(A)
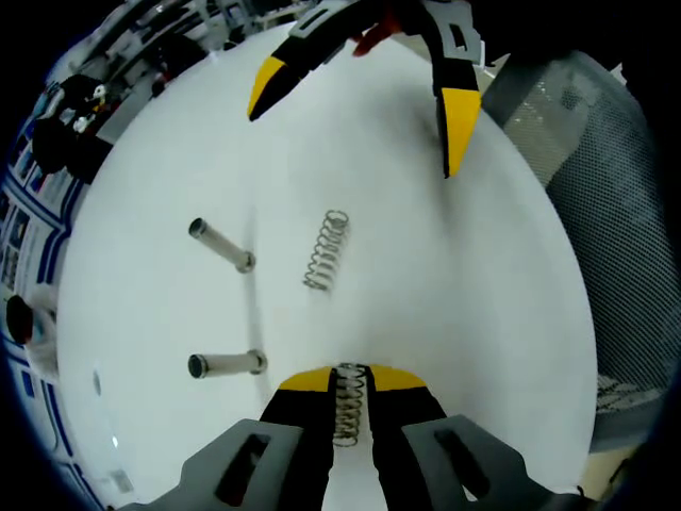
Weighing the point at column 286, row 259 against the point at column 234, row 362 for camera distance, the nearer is the point at column 234, row 362.
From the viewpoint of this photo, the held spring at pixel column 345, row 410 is 10.7 cm away.
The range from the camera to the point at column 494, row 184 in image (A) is 14.9 cm.
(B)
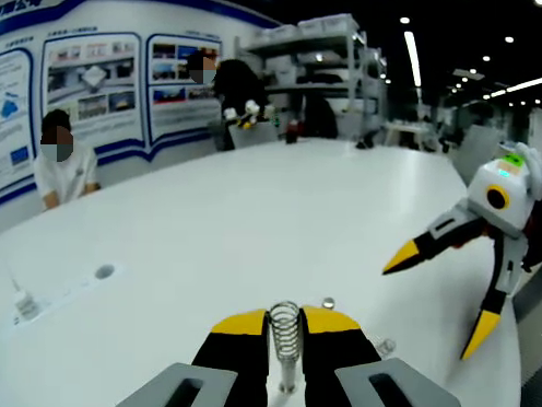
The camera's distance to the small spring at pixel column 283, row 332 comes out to 10.8 cm.
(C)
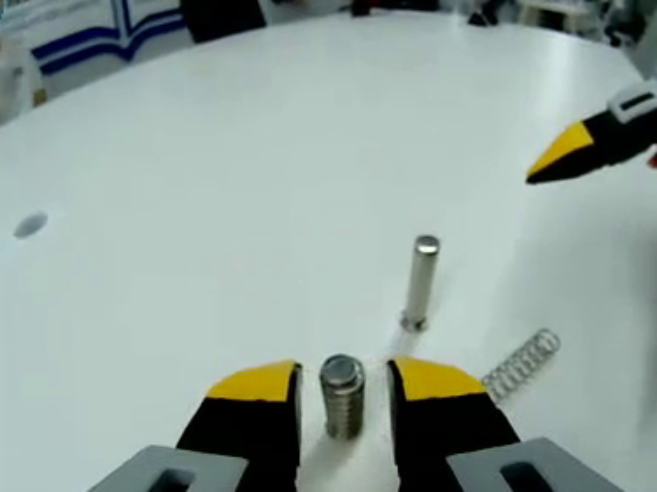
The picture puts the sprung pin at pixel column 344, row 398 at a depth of 12.0 cm.
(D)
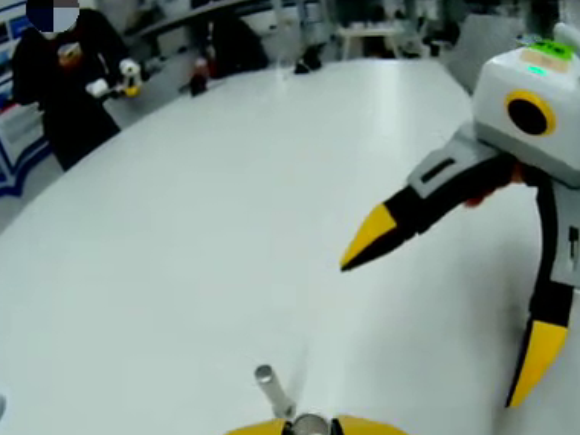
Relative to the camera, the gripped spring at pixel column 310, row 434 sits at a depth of 10.7 cm.
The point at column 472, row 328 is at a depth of 21.5 cm.
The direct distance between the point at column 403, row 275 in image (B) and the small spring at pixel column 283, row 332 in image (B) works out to 27.5 cm.
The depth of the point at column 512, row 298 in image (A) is 11.8 cm.
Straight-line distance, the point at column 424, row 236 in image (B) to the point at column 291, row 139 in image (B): 137.7 cm.
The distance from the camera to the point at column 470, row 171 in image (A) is 15.6 cm.
